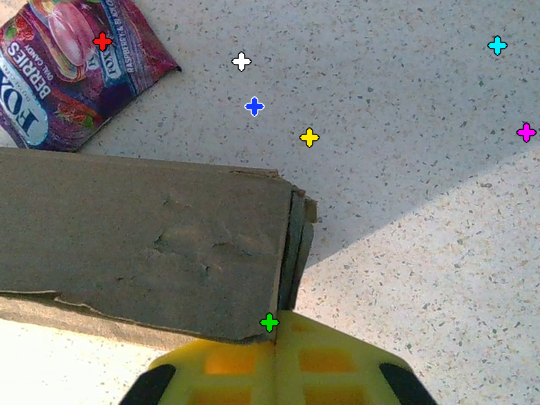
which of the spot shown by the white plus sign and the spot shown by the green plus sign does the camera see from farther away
spot shown by the white plus sign
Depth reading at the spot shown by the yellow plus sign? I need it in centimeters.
25.6
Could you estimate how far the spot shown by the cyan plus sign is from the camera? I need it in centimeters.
23.6
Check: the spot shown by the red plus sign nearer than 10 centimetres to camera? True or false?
false
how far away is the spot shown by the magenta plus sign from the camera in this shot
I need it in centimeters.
23.1
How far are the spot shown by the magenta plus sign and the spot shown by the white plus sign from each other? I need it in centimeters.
21.8
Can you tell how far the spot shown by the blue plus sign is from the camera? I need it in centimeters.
26.4
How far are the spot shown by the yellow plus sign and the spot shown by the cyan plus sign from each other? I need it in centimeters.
14.9
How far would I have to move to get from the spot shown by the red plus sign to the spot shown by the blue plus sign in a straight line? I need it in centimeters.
12.7
